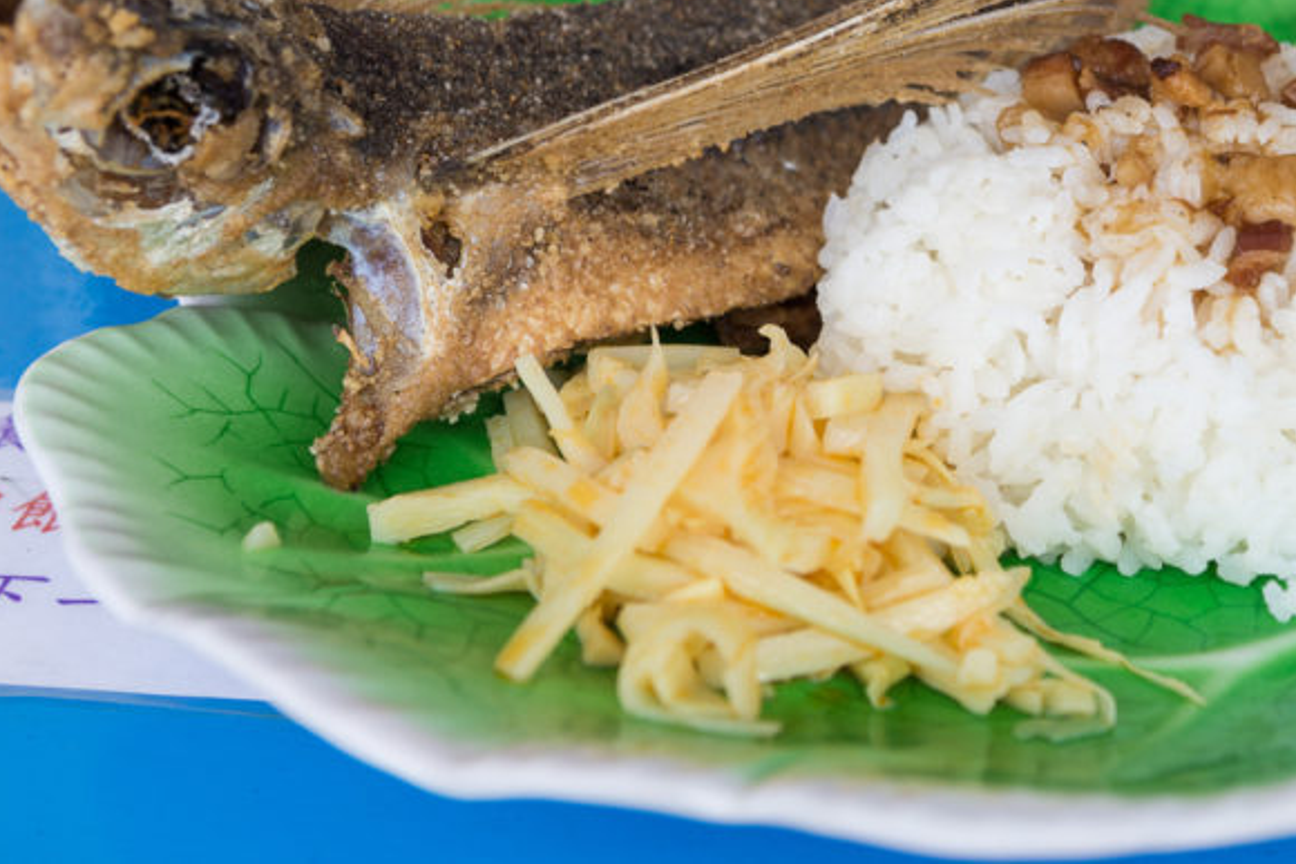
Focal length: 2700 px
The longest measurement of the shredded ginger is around 100mm.
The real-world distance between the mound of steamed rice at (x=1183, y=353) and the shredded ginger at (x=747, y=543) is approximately 67mm.
